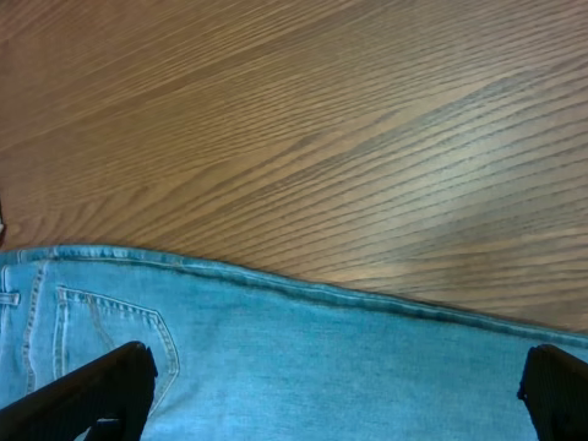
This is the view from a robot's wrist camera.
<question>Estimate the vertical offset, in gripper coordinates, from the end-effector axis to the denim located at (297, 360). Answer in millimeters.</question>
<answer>Move the gripper 187 millimeters down.</answer>
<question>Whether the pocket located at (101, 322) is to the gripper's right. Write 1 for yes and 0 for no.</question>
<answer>0</answer>
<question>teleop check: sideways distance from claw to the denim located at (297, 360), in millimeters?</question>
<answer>38 millimeters left or so.</answer>
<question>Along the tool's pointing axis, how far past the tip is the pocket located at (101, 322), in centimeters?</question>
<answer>It's 24.2 centimeters.</answer>
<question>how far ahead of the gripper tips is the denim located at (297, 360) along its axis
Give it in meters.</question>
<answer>Roughly 0.194 meters ahead of the tips.</answer>
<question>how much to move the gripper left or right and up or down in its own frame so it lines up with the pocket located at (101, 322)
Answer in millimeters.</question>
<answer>It's 239 millimeters left and 187 millimeters down.</answer>
